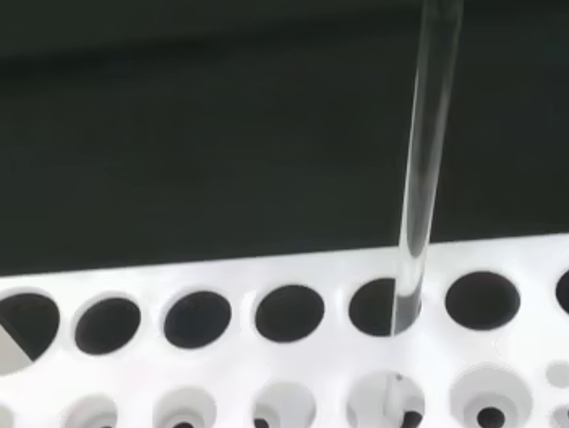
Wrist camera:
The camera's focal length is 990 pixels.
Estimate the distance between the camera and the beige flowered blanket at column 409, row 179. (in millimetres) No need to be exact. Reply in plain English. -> I don't see a beige flowered blanket.
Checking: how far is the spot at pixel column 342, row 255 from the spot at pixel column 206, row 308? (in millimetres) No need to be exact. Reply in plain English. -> I'd say 50 mm.
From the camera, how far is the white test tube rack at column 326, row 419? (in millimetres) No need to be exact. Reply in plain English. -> I'd estimate 271 mm.
